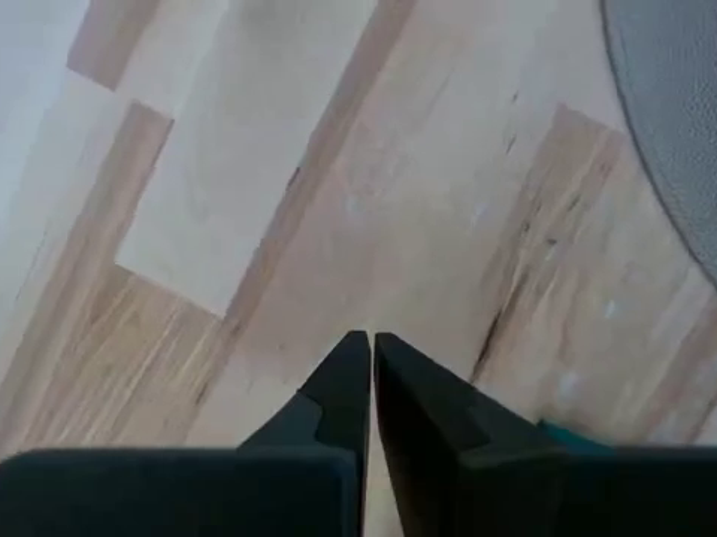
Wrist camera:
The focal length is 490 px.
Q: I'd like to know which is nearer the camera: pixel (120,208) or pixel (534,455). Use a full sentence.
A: Comparing pixel (120,208) with pixel (534,455), the nearer to the camera is pixel (534,455).
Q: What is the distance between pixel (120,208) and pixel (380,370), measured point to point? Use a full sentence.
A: The real-world distance between pixel (120,208) and pixel (380,370) is approximately 11.5 centimeters.
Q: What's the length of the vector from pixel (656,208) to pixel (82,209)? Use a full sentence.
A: The segment joining pixel (656,208) and pixel (82,209) has a length of 18.5 centimeters.
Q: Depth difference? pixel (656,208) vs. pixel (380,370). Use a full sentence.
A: The depth of pixel (656,208) exceeds that of pixel (380,370) by 5.8 centimeters.
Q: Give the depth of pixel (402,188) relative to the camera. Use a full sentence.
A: Measured from the camera, pixel (402,188) is 15.4 centimeters away.
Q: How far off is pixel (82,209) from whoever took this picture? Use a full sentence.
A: Pixel (82,209) appears at a camera distance of 16.0 centimeters.
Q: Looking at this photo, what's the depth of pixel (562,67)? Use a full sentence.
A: The distance from the camera to pixel (562,67) is 15.0 centimeters.
